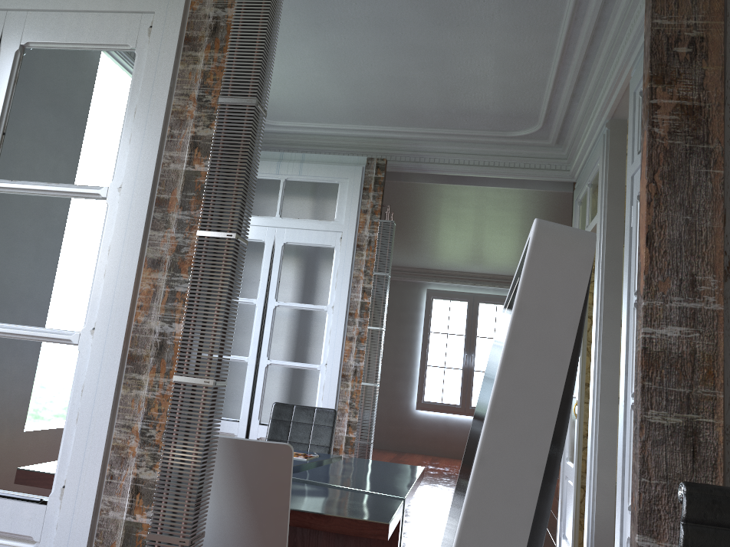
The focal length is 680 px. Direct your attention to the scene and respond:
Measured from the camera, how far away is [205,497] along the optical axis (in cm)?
186

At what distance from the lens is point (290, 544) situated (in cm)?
294

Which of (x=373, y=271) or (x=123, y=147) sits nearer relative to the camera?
(x=123, y=147)

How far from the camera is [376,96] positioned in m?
4.55

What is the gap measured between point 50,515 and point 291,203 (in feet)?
12.9

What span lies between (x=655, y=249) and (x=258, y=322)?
3804mm

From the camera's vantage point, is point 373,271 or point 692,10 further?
point 373,271

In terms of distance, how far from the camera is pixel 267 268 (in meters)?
5.16

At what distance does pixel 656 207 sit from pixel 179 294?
1.27m

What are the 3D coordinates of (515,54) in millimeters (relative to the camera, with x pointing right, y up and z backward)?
(847, 1234, -3747)

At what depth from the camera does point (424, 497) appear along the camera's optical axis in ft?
23.1

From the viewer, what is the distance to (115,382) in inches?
74.3

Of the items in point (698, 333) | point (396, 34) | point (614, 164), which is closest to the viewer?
point (698, 333)

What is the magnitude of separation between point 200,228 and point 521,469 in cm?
175

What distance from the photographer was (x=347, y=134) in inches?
208

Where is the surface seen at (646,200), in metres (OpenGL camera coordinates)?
(0.69, 0.18, -1.64)

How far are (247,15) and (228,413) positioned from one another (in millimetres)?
3951

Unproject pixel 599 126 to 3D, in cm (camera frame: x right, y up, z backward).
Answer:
(144, 91, -412)

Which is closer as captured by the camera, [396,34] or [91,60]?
[91,60]

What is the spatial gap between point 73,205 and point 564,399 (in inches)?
80.1

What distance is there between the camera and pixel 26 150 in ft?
6.84

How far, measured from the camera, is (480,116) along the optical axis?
470 centimetres

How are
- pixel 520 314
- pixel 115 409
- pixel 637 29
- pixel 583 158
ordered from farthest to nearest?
pixel 583 158 → pixel 637 29 → pixel 115 409 → pixel 520 314
